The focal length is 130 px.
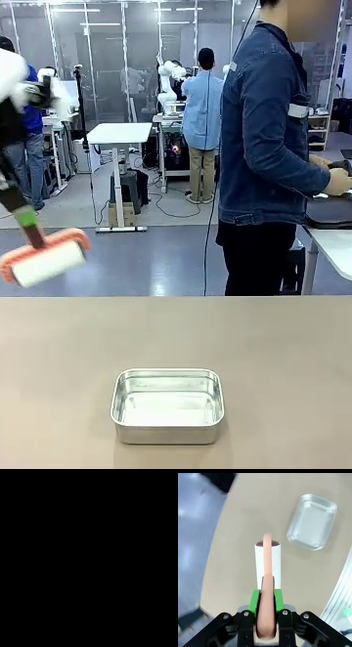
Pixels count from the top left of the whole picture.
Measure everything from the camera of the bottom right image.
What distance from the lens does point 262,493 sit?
0.52 meters

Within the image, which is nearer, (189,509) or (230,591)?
(230,591)

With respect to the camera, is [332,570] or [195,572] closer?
[332,570]

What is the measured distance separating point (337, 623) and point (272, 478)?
783 mm

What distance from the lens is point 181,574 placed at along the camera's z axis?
5.985 feet

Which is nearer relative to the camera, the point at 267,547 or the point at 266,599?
the point at 266,599

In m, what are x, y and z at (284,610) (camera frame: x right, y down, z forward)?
(0.018, 0.046, 0.114)

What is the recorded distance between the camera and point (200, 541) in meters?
1.67

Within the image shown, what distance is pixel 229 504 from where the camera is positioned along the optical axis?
0.57 m

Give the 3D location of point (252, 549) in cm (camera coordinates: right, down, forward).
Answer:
(-5.4, -4.5, 55.1)

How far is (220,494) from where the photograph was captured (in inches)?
60.32

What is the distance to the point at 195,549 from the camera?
169.5cm

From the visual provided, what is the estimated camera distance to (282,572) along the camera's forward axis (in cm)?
51.9

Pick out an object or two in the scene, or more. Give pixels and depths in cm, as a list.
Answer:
- roll [276, 564]: 21.8 cm
- pan [311, 522]: 46.8 cm

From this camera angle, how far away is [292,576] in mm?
508

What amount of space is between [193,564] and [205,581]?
1.29m

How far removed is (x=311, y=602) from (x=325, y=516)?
341mm

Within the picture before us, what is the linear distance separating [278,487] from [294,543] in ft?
0.85
